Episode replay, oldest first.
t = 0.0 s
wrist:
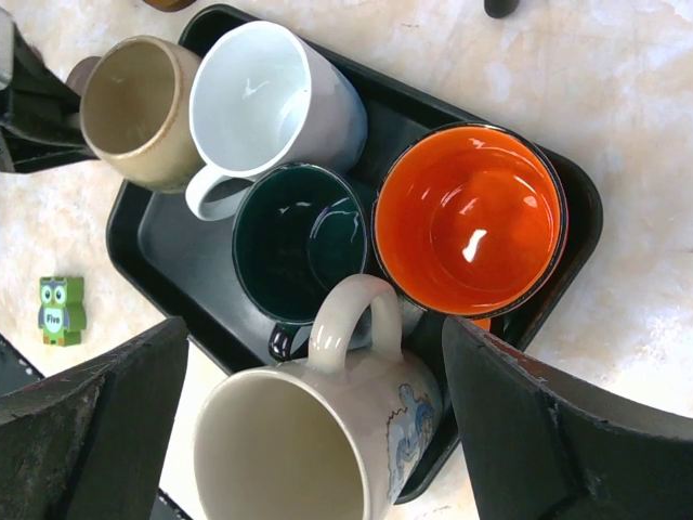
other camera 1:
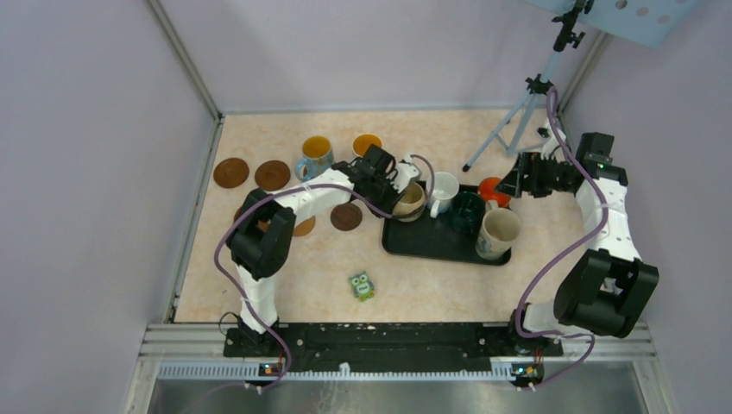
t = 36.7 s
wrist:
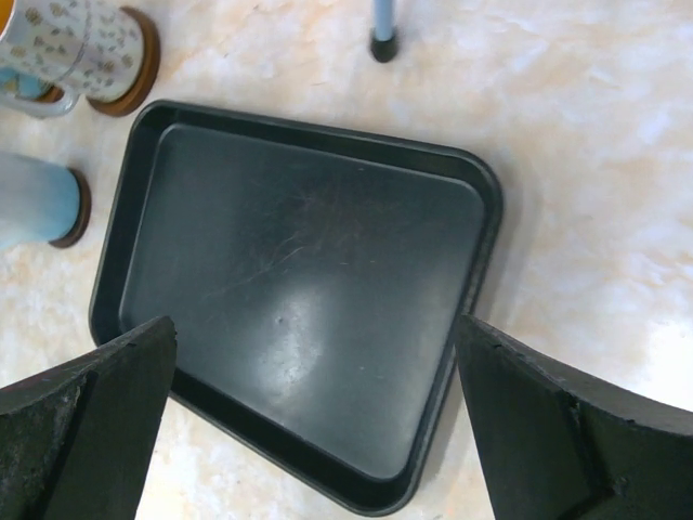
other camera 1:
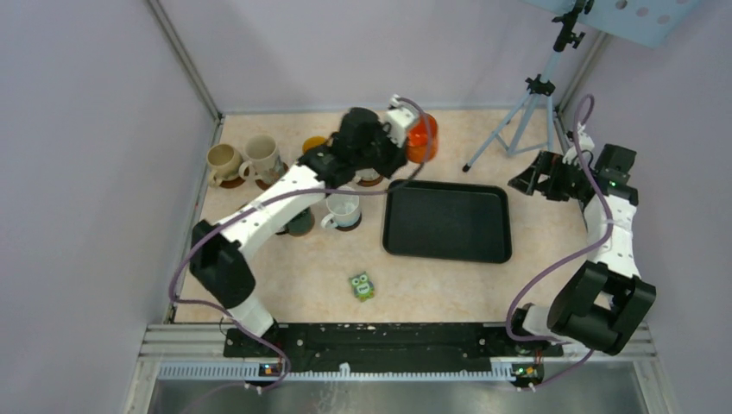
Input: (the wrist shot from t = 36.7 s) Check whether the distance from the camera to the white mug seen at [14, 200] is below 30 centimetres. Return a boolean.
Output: false
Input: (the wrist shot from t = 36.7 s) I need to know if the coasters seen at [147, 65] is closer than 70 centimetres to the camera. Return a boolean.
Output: true
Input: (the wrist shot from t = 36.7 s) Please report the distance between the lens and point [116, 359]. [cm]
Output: approximately 10.3 centimetres
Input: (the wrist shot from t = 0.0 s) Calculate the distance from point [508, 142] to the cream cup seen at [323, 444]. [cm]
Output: approximately 17.8 centimetres
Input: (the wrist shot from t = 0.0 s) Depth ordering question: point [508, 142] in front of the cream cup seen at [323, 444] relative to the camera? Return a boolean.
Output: true
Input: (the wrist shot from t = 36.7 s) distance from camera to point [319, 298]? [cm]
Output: approximately 35.1 centimetres
